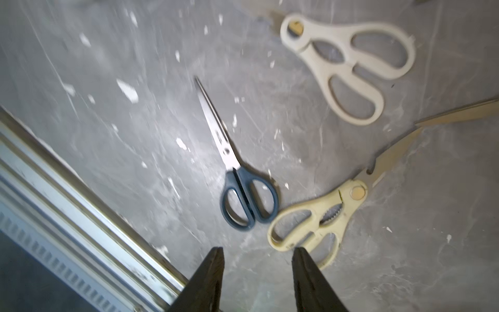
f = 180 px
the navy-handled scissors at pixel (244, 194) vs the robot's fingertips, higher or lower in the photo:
higher
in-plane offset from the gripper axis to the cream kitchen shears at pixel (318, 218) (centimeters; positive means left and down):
(-7, 6)
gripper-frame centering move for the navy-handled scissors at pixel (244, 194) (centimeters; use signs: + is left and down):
(1, 4)
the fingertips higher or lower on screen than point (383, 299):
higher
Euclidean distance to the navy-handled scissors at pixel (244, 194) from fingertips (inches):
4
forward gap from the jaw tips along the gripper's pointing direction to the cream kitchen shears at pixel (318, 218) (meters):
0.09
